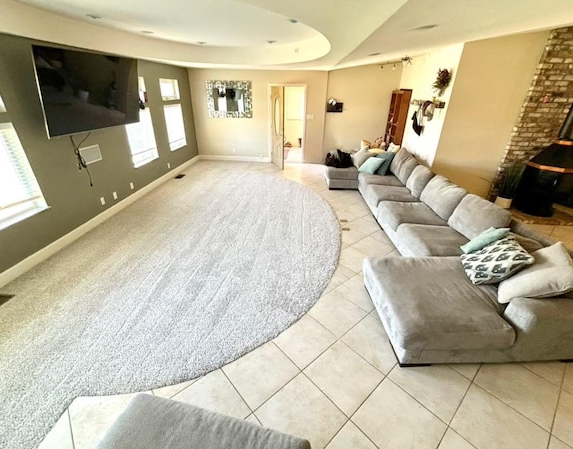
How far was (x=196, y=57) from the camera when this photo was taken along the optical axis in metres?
4.91

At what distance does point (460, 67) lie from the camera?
3.90 m

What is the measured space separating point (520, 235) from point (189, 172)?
20.3 feet

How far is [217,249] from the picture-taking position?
3390mm

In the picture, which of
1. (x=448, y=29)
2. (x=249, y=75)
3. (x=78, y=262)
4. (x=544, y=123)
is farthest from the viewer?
(x=249, y=75)

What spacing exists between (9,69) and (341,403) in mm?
4335

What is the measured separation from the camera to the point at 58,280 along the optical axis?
9.03ft

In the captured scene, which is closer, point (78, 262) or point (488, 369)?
point (488, 369)

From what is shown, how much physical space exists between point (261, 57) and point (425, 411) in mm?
5744

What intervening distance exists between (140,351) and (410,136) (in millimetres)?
5836

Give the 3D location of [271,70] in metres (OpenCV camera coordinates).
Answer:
(-0.39, -3.77, 6.46)

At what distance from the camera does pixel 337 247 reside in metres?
3.48

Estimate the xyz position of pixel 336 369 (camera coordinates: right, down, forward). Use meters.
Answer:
(0.37, 1.09, 1.98)

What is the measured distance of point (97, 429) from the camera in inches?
61.7

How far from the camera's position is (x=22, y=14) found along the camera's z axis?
2444mm

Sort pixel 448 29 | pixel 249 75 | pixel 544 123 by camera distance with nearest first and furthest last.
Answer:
1. pixel 448 29
2. pixel 544 123
3. pixel 249 75

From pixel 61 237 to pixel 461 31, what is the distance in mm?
5173

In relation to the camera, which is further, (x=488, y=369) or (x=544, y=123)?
(x=544, y=123)

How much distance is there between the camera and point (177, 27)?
3339mm

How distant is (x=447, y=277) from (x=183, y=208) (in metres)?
3.97

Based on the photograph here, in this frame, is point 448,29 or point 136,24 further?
point 136,24

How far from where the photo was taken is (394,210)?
3515 millimetres

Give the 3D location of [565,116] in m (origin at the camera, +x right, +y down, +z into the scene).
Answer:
(4.10, -1.59, 4.07)
